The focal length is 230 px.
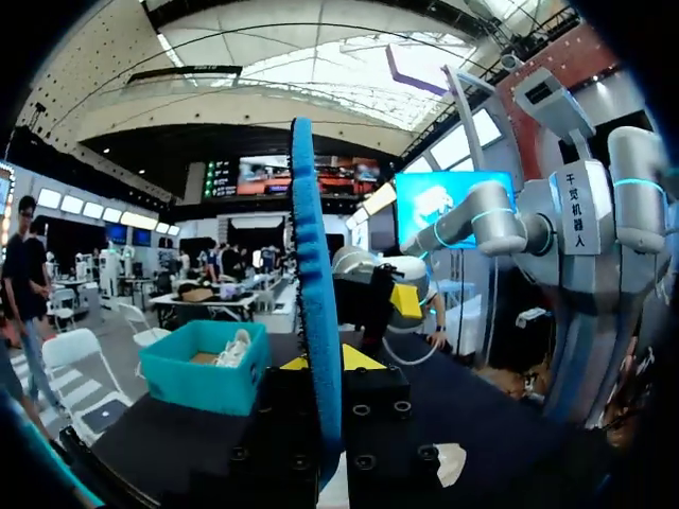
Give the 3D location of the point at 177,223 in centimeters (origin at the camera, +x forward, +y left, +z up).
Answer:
(577.6, 508.3, 116.2)

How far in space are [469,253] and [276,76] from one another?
5.300 meters

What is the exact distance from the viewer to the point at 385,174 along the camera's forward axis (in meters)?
6.491

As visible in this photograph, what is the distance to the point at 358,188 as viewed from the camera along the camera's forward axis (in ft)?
21.538

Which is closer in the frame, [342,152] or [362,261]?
[362,261]

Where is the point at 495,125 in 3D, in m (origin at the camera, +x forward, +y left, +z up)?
(2.009, -2.094, 1.772)

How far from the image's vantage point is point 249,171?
19.732ft

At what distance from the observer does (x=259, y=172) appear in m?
6.068

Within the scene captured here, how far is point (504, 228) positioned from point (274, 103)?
6.007 metres

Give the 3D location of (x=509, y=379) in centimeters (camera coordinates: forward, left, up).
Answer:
(136.3, -156.0, -108.2)

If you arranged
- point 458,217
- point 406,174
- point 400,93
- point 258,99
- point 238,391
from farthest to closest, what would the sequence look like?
point 258,99 > point 400,93 > point 406,174 > point 458,217 > point 238,391

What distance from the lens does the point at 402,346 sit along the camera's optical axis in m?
0.841

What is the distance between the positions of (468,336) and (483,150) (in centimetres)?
250.7

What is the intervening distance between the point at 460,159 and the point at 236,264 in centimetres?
454.8

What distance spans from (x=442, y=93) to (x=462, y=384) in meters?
2.481

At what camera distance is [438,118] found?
4112 mm

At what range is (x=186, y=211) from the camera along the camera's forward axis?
5.816 metres

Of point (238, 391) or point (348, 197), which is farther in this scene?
point (348, 197)

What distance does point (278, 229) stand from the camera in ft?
20.227

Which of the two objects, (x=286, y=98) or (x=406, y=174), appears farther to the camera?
(x=286, y=98)

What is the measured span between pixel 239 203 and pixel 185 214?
192.4 cm

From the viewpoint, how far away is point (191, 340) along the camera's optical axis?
2.179 feet

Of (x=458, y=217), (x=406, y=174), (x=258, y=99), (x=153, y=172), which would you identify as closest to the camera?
(x=458, y=217)
